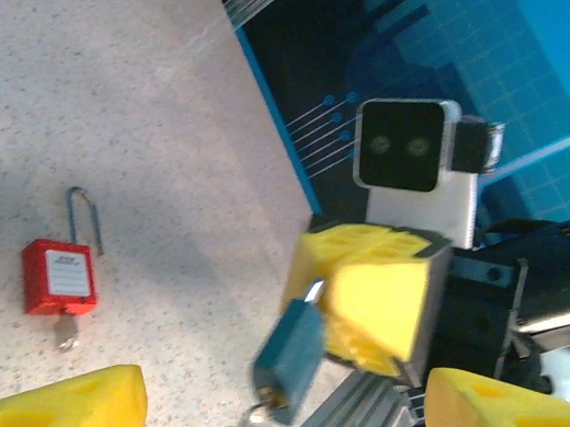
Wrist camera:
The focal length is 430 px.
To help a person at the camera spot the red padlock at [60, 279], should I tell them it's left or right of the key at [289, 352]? left
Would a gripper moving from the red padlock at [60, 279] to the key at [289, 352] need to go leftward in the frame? no
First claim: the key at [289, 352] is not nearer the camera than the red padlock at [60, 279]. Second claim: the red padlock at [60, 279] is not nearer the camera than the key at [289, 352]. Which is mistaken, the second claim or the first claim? the first claim
